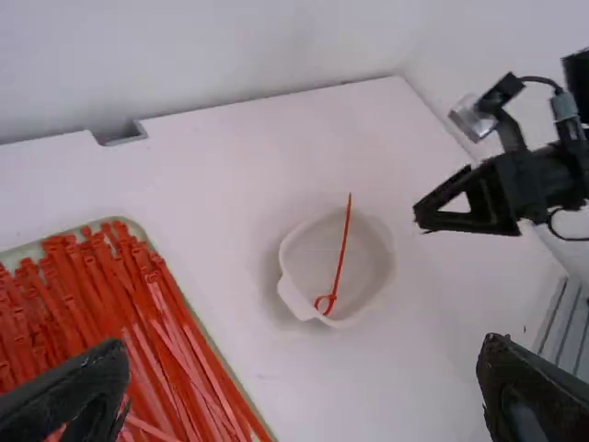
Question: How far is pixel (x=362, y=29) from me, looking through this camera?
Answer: 0.713 m.

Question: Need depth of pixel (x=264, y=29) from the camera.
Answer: 0.538 m.

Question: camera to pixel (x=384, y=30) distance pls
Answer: 0.767 m.

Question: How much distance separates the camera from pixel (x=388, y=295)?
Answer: 0.566 m.

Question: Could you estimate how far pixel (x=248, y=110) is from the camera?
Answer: 0.625 m.

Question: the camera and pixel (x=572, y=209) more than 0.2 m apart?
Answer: Yes.

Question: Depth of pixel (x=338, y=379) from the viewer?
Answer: 0.451 m.

